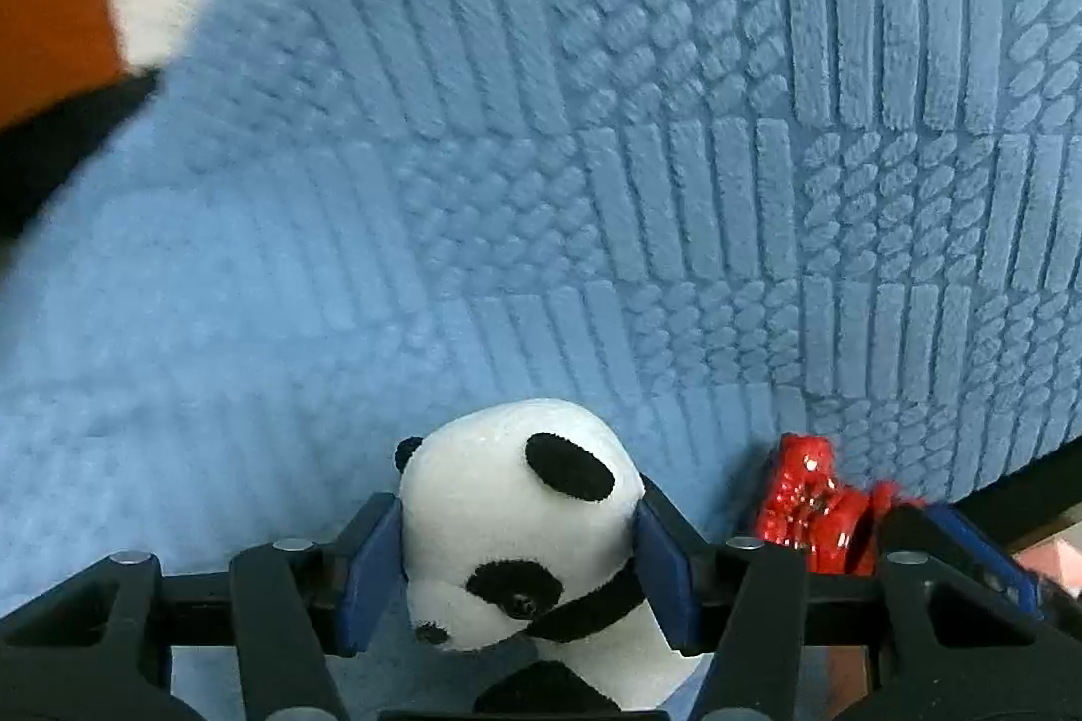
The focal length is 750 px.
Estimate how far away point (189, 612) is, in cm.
9.1
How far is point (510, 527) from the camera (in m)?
0.135
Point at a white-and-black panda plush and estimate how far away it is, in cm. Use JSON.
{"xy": [518, 501], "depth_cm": 13.5}
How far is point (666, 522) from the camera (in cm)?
12.8
